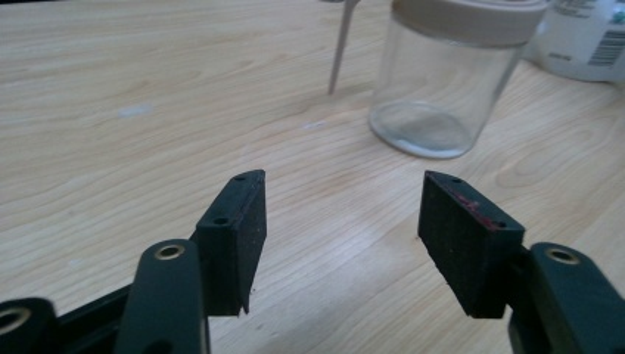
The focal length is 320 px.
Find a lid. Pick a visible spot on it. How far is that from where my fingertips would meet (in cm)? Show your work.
Where the fingertips would meet: pixel (340, 198), depth: about 11.4 cm
Lid: pixel (485, 22), depth: about 15.1 cm
Forward = object depth - fingertip depth = 15.1 - 11.4 = 3.7 cm
Right of the fingertips: about 7.3 cm
Down from the fingertips: about -8.1 cm
Straight-line distance = sqrt(forward^2 + right^2 + down^2) = sqrt(3.7^2 + 7.3^2 + (-8.1)^2) = 11.5 cm
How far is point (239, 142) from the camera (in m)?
0.208
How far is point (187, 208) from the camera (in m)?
0.165
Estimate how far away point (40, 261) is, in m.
0.137
